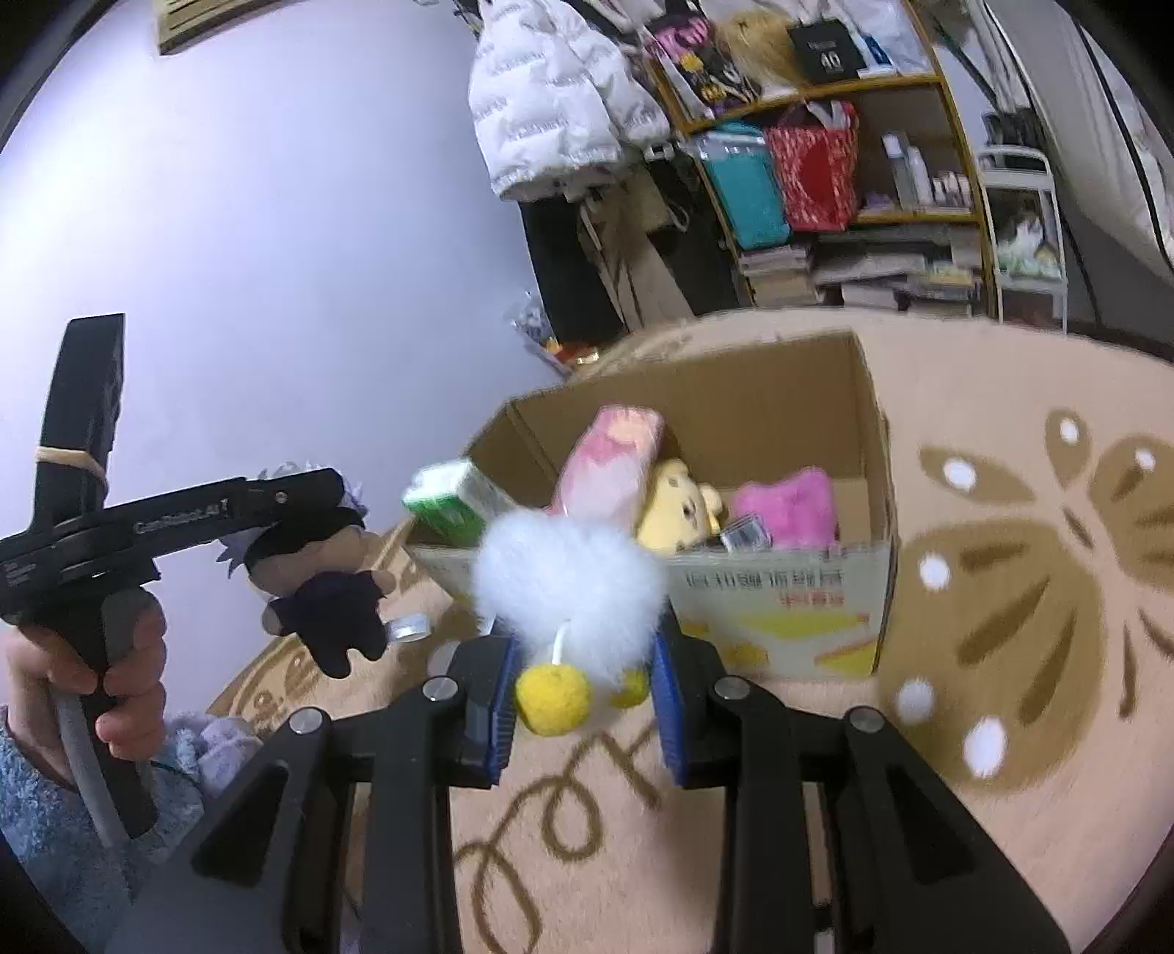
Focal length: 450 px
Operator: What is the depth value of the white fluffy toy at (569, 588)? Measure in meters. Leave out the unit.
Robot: 0.094
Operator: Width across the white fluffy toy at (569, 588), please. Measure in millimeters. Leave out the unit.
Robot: 36
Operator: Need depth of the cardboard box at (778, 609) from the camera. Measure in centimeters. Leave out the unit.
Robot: 15.5
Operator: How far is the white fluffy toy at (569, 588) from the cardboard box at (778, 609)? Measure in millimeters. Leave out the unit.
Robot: 100
